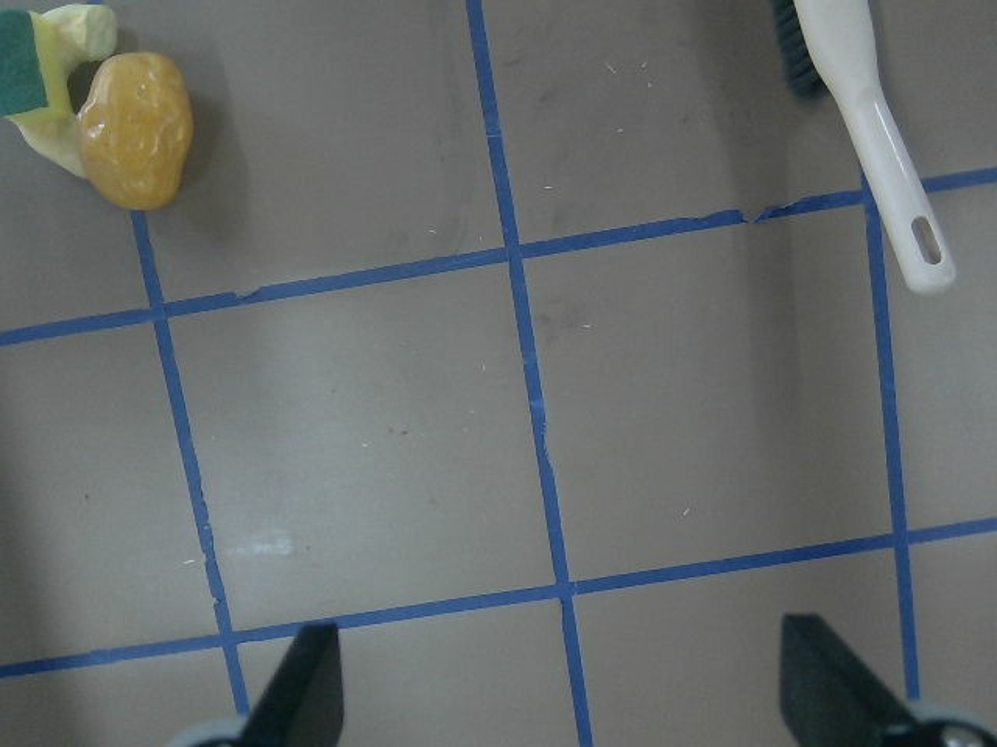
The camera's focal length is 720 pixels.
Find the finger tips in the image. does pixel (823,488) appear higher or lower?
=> higher
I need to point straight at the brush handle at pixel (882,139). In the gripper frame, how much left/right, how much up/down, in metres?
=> right 0.201, up 0.165
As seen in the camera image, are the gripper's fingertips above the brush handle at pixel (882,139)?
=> no
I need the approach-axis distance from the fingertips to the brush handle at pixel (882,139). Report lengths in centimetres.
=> 26.8
